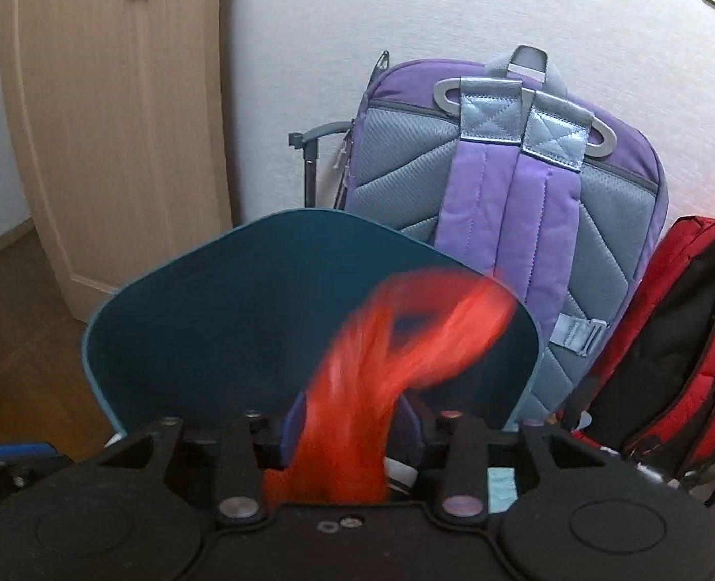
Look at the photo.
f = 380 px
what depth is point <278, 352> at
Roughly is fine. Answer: 0.35 m
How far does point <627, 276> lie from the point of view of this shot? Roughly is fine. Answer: 0.27 m
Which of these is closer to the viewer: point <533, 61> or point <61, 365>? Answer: point <533, 61>
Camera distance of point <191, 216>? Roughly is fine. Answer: 0.66 m
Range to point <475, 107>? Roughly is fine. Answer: 0.26 m
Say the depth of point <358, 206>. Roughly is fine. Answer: 0.37 m
